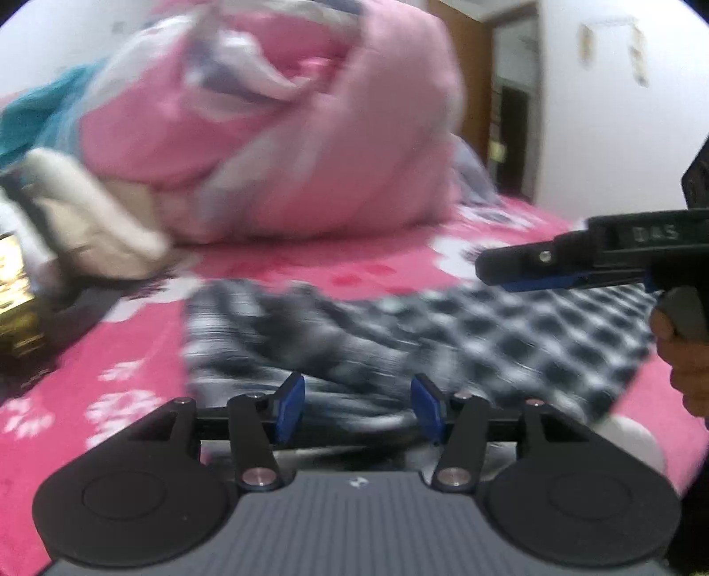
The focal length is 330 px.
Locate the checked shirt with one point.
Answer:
(442, 346)

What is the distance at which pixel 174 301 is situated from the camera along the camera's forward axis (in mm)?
388

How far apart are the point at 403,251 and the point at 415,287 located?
5.52 inches

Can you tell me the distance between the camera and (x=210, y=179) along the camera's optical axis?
45.5cm

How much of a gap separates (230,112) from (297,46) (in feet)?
0.461

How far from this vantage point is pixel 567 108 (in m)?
1.541

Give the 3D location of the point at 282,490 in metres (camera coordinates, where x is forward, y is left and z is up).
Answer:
(0.056, 0.014, -0.037)

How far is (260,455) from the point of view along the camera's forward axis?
0.222ft

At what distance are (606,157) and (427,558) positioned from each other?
213.5 cm

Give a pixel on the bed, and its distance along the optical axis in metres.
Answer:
[111,355], 0.266 metres

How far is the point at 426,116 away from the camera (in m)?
0.472

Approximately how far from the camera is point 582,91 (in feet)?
4.486

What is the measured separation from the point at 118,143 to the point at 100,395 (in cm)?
40.7

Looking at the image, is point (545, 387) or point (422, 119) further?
point (422, 119)

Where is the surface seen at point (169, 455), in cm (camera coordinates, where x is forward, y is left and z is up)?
(6.1, 4.2, -3.5)

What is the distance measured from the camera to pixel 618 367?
0.816 feet

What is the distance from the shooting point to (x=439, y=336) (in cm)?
31.4

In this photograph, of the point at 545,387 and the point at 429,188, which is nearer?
the point at 545,387

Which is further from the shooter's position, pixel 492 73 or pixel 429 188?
pixel 492 73
